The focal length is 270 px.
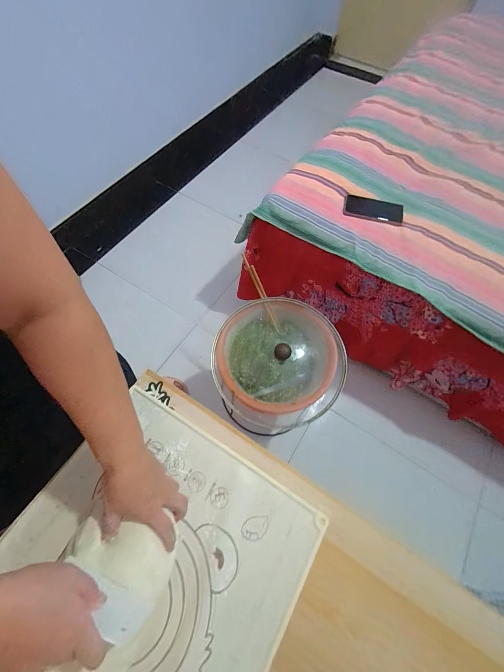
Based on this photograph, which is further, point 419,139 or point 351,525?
point 419,139

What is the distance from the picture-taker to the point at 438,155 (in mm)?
842

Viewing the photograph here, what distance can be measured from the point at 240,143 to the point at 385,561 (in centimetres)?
190.5

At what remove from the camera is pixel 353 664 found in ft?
1.157

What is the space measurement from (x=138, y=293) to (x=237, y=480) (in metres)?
1.062

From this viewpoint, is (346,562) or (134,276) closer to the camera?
(346,562)

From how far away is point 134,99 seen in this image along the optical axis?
738 millimetres

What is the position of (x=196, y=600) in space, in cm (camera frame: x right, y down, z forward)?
(-7.7, 36.8, 37.3)

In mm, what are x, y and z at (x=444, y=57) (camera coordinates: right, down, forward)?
(801, -1159, 1114)

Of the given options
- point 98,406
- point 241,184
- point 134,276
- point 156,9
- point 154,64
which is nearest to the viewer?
point 98,406

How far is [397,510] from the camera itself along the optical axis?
0.864 meters

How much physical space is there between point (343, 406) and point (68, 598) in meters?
0.927

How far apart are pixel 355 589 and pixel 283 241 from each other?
78.5 centimetres

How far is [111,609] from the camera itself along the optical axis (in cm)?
31.1

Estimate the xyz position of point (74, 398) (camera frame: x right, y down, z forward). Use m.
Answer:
(-0.183, 0.064, 0.277)

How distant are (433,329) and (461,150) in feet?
2.001

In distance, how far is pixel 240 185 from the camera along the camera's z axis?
165.3 cm

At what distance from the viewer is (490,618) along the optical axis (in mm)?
378

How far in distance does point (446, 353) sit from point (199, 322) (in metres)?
0.906

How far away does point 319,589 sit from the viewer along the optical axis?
1.261 feet

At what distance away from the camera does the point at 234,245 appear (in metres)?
1.418

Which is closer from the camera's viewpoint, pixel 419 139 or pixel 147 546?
pixel 147 546

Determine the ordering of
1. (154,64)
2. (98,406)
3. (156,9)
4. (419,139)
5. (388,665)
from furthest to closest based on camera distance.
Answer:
1. (419,139)
2. (154,64)
3. (156,9)
4. (388,665)
5. (98,406)
